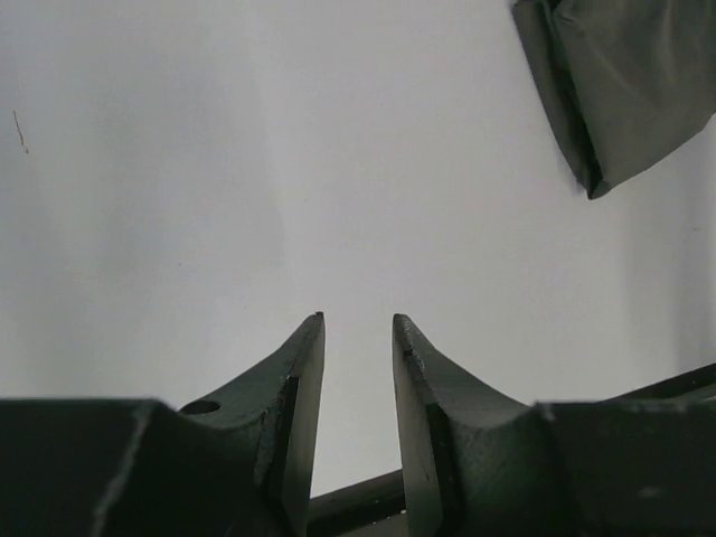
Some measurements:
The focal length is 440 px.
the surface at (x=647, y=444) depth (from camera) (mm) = 33
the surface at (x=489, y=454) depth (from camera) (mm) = 47
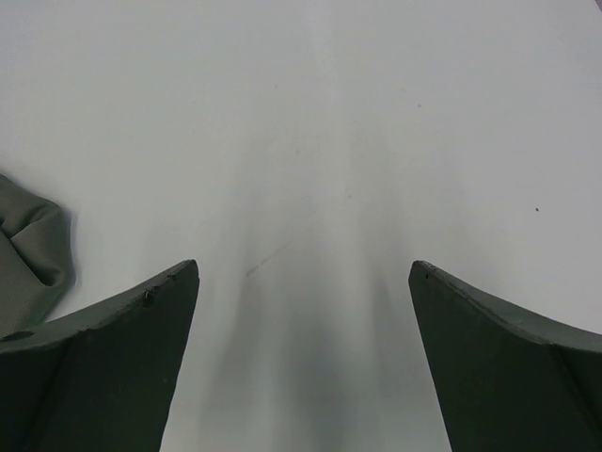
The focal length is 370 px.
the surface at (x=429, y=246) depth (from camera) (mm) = 208
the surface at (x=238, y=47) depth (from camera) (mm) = 287
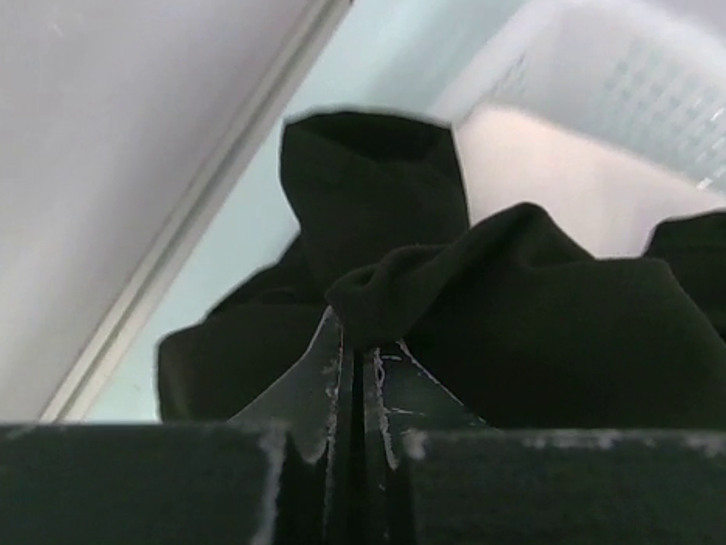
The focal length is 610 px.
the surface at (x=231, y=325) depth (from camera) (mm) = 189
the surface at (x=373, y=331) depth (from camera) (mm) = 123
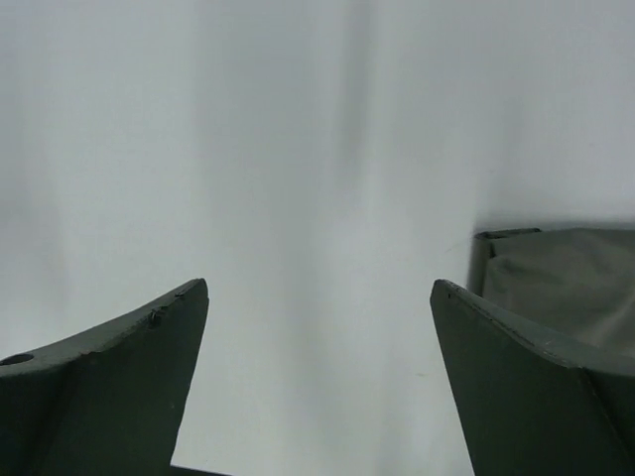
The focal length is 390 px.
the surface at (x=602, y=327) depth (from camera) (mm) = 353
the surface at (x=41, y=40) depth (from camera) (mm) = 398
